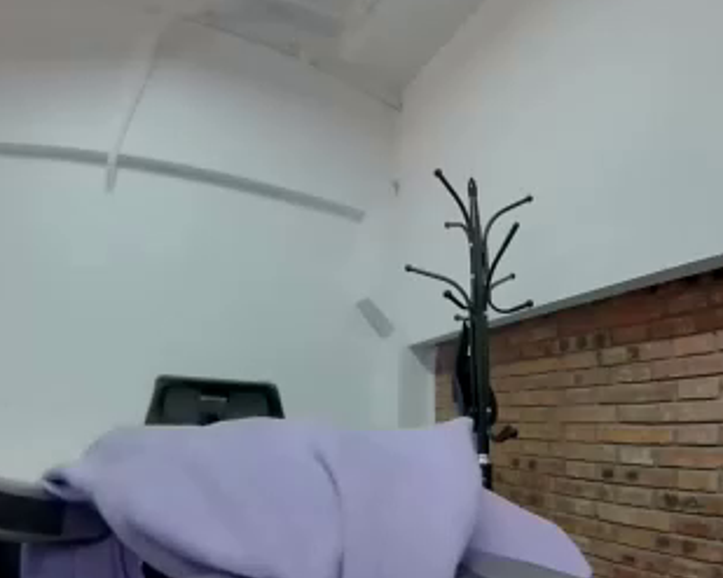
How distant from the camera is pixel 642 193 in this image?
779 millimetres

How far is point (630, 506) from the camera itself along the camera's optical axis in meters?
0.685

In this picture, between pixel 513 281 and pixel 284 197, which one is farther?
pixel 284 197

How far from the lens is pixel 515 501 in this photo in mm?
1030

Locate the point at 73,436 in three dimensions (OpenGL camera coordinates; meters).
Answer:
(-1.124, -0.506, -1.072)

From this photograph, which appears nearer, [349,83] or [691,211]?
[691,211]

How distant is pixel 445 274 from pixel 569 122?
2.423 feet

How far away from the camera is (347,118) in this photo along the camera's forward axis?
6.715 feet

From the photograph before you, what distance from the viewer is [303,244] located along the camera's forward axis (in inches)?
68.42

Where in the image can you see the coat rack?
(476, 326)

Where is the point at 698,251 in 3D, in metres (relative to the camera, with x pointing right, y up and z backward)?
(0.753, 0.126, -0.623)

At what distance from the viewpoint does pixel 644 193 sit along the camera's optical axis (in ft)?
2.533

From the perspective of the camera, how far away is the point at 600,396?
2.896ft

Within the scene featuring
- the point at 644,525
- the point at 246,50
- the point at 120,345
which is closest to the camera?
the point at 644,525

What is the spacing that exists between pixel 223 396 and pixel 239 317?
827 millimetres

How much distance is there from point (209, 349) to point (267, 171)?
0.899m

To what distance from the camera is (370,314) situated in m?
1.723

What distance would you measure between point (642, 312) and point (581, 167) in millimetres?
467
